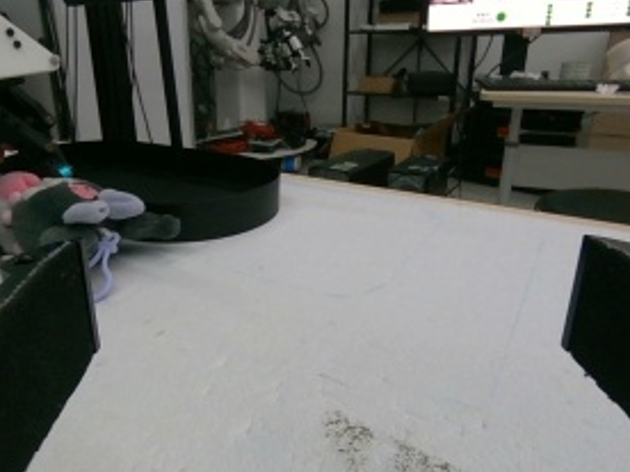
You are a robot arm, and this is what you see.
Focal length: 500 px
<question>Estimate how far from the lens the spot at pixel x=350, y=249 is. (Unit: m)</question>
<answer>0.338 m.</answer>
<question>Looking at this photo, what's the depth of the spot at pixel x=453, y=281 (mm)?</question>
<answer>297 mm.</answer>
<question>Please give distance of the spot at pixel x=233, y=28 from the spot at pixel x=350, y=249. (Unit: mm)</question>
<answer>2550 mm.</answer>
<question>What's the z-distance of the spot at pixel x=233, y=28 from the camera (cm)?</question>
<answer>258.9 cm.</answer>
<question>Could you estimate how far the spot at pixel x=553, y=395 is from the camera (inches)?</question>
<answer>8.0 in.</answer>
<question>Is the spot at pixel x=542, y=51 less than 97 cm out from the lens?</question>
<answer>Nope.</answer>
